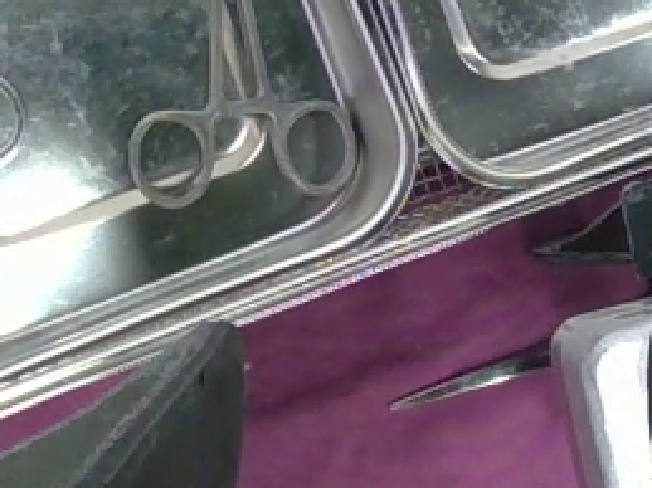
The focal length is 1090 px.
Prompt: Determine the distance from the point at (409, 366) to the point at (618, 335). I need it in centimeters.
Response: 16.0 cm

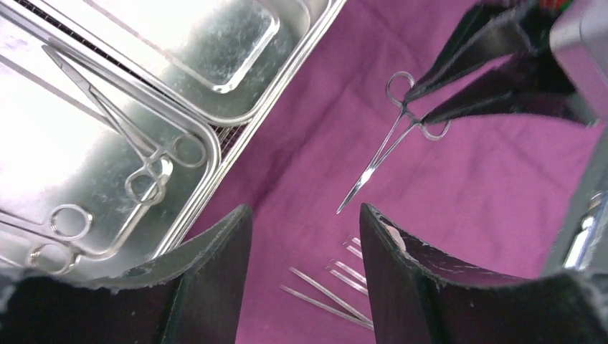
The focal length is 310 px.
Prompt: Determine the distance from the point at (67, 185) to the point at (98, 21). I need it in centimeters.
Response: 13.1 cm

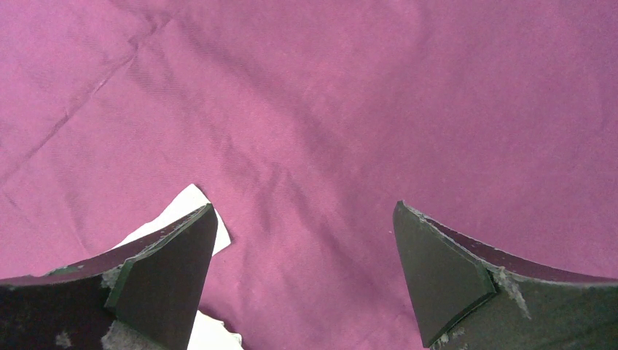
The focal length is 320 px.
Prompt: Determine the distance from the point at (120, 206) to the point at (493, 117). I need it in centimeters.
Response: 31.1 cm

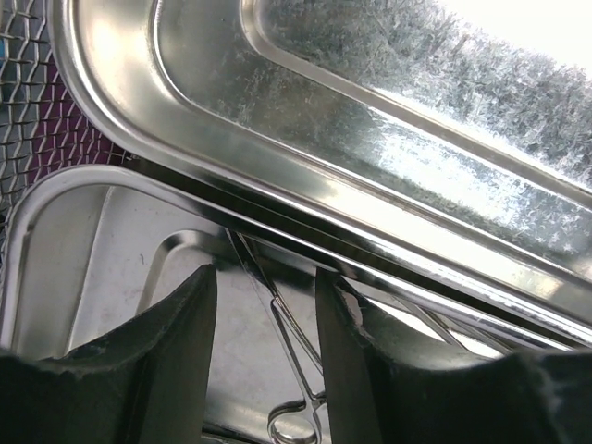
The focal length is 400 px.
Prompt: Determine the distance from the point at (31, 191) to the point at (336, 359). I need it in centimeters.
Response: 9.0 cm

